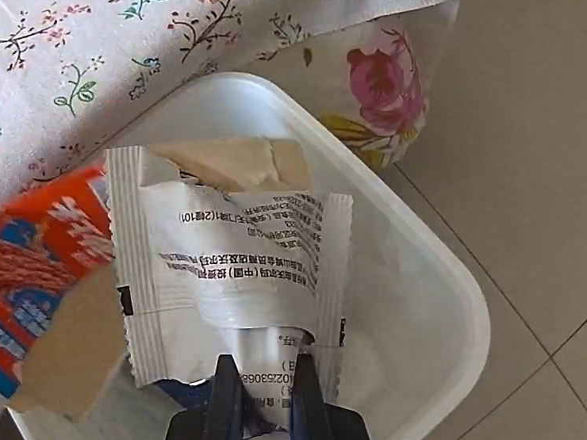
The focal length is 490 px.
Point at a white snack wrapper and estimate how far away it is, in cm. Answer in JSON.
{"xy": [243, 276], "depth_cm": 11.2}
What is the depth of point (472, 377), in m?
0.199
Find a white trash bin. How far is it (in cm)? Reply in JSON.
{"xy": [415, 347], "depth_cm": 25.0}
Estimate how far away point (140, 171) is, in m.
0.126
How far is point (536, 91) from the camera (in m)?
0.532
